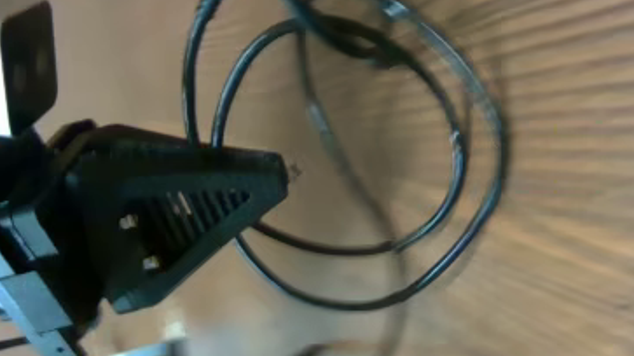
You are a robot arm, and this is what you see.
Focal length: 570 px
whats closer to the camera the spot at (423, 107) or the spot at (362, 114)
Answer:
spot at (423, 107)
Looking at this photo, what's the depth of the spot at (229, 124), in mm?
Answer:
502
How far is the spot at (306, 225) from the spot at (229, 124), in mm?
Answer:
147
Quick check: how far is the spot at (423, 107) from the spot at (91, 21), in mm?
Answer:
714
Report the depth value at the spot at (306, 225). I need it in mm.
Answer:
398
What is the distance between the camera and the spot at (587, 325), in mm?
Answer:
194
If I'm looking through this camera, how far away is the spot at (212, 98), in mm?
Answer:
536
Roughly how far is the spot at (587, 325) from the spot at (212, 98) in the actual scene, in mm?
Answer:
411
